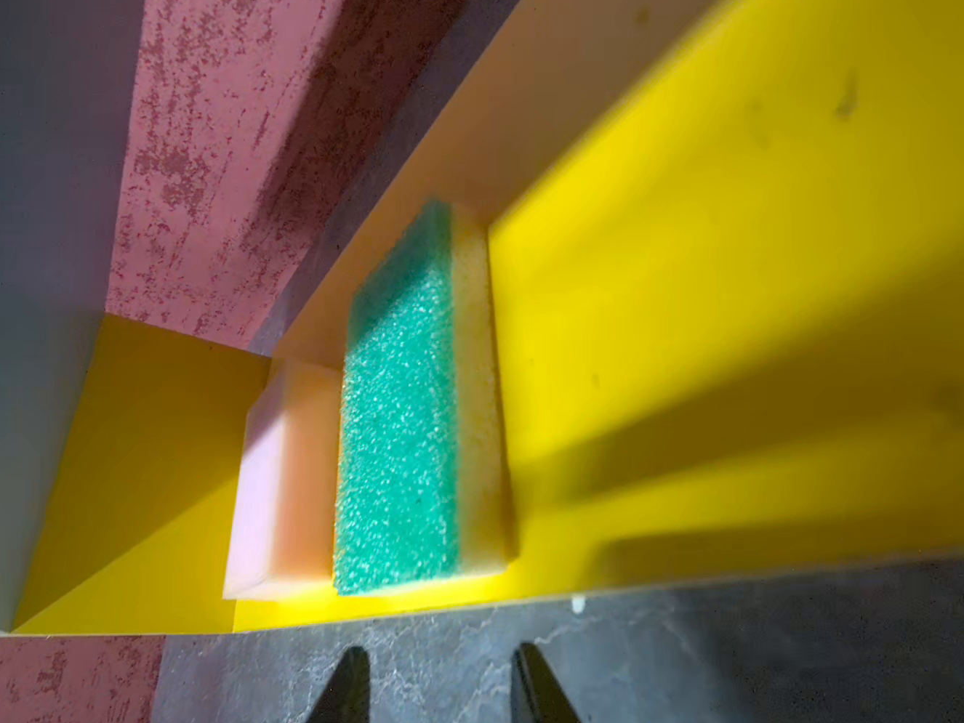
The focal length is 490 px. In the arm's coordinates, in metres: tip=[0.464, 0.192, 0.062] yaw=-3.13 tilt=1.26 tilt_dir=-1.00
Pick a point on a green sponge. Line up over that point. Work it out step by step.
Green sponge: pixel (395, 434)
Where the gripper would land: (592, 667)
Error right in the image ≈ -0.036 m
Error up in the image ≈ 0.060 m
Image right, in the arm's axes = (cos(yaw), sin(yaw)) = (cos(-3.13), sin(-3.13)) = (-1.000, -0.012)
Image up, in the arm's axes = (-sin(yaw), cos(yaw)) = (0.012, -1.000)
Move = error right × image right + error up × image up = -0.036 × (-1.000, -0.012) + 0.060 × (0.012, -1.000) = (0.037, -0.060) m
Goal = tip + move = (0.464, 0.192) + (0.037, -0.060) = (0.501, 0.132) m
Distance to move = √(0.037² + (-0.060)²) = 0.070 m
Lined up before the move (within 0.02 m)? 0.070 ≥ 0.02, so no
